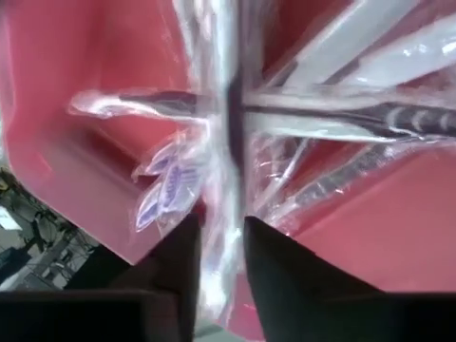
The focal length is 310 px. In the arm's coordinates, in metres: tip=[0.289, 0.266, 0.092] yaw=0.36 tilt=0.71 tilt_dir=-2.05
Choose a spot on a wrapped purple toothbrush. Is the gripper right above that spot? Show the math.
Wrapped purple toothbrush: at (219, 142)
Going straight down, the gripper lands at: (248, 189)
Error right in the picture ≈ -0.016 m
Error up in the picture ≈ 0.014 m
Picture right, in the arm's axes = (cos(yaw), sin(yaw)) = (cos(0.36), sin(0.36)) = (0.936, 0.352)
Picture up, in the arm's axes = (-sin(yaw), cos(yaw)) = (-0.352, 0.936)
Move = error right × picture right + error up × picture up = -0.016 × (0.936, 0.352) + 0.014 × (-0.352, 0.936) = (-0.020, 0.007) m
Goal = tip + move = (0.289, 0.266) + (-0.020, 0.007) = (0.269, 0.273) m
Length of the move = √((-0.020)² + 0.007²) = 0.021 m
Lined up (within 0.02 m)? 0.021 ≥ 0.02, so no
